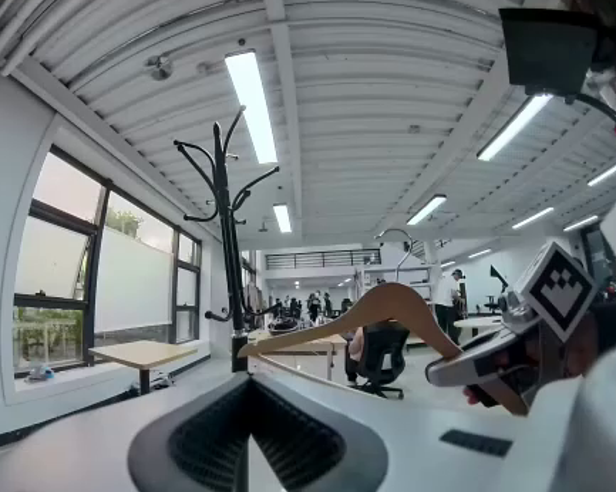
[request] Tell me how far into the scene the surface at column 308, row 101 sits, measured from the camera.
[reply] Looks like 1.953 metres.
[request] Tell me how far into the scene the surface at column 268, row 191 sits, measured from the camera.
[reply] Looks like 3.464 metres.
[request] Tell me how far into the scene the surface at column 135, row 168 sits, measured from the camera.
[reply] Looks like 2.000 metres.
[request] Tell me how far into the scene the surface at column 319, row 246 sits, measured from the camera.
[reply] Looks like 4.740 metres.
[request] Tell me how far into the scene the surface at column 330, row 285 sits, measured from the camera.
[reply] Looks like 4.603 metres.
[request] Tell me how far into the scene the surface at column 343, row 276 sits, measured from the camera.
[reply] Looks like 4.692 metres.
